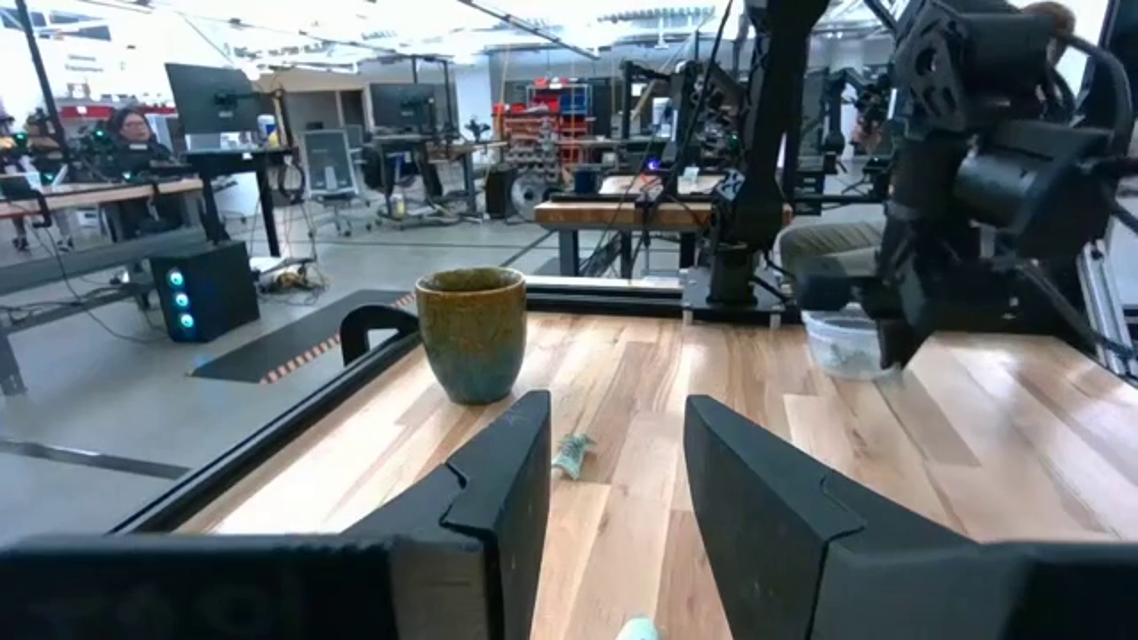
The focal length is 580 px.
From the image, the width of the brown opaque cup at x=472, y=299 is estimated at 9 centimeters.
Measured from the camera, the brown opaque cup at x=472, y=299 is 50 centimeters away.
